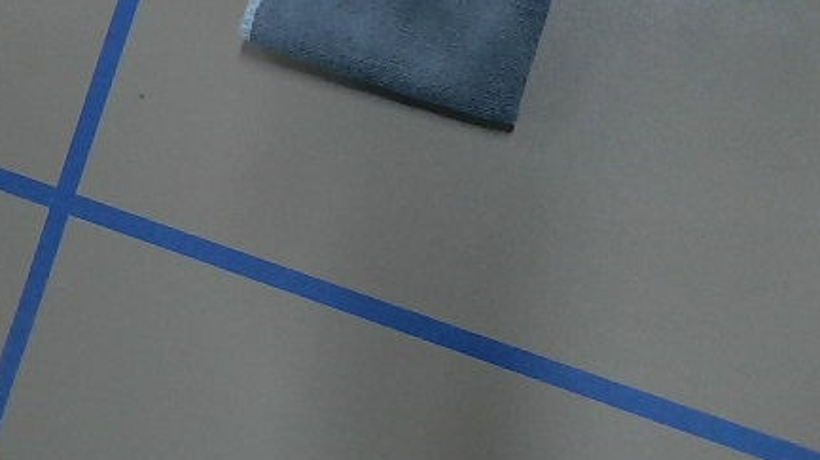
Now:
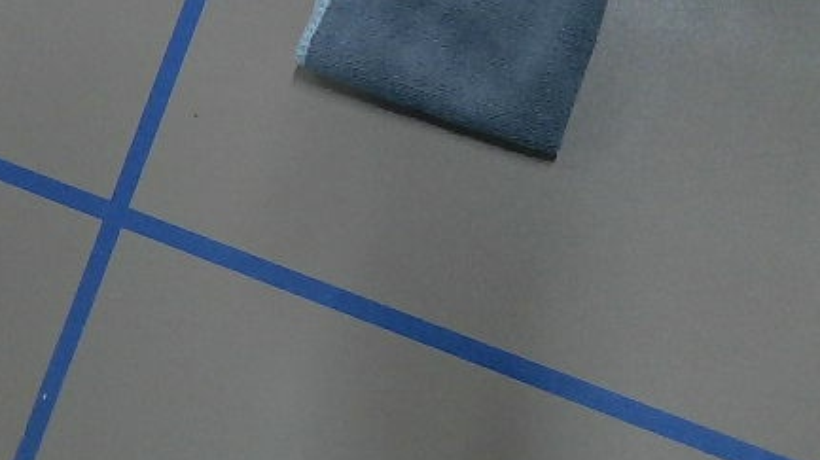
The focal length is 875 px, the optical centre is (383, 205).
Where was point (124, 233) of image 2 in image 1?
[71, 221]
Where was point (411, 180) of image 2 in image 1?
[366, 157]
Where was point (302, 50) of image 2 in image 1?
[246, 24]
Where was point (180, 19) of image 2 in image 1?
out of view
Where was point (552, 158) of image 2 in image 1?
[509, 129]
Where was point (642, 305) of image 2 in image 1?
[606, 278]
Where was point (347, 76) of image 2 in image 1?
[295, 50]
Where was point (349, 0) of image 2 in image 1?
out of view
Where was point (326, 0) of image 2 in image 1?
out of view
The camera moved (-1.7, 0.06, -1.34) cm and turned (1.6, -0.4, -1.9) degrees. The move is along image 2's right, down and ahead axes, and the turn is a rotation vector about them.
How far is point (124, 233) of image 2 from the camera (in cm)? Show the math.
In image 1: (71, 221)
Lens distortion: small
Corrected for the turn = (71, 221) rotated by (-1.6, 0.4, 1.9) degrees = (77, 235)
Shift in x = 77 - 124 = -47 px
Pixels from centre = 77 - 383 = -306 px
Depth = (focal length * move right - pixels from centre * move ahead) / shift = (875 * (-1.7) - (-306) * (-1.34)) / (-47) = (-1487.5 - 410.04) / (-47) = -1897.54 / (-47) = 40.4 cm
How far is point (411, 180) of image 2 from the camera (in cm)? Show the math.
In image 1: (366, 157)
Lens distortion: small
Corrected for the turn = (366, 157) rotated by (-1.6, 0.4, 1.9) degrees = (373, 181)
Shift in x = 373 - 411 = -38 px
Pixels from centre = 373 - 383 = -10 px
Depth = (focal length * move right - pixels from centre * move ahead) / shift = (875 * (-1.7) - (-10) * (-1.34)) / (-38) = (-1487.5 - 13.4) / (-38) = -1500.9 / (-38) = 39.5 cm
